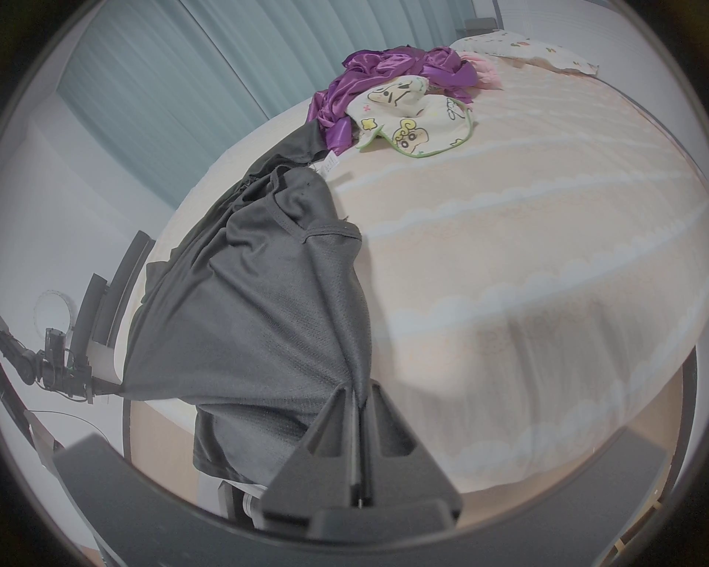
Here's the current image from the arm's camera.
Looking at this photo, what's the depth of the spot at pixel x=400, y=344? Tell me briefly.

10.0 cm or so.

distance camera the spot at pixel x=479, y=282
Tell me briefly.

Roughly 9.7 cm from the viewpoint.

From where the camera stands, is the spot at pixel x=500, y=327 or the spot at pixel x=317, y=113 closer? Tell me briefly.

Should be the spot at pixel x=500, y=327.

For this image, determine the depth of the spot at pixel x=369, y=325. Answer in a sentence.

That's 10.7 cm.

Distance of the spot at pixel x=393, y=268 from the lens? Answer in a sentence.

It's 12.3 cm away.

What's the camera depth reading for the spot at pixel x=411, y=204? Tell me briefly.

Roughly 14.2 cm.

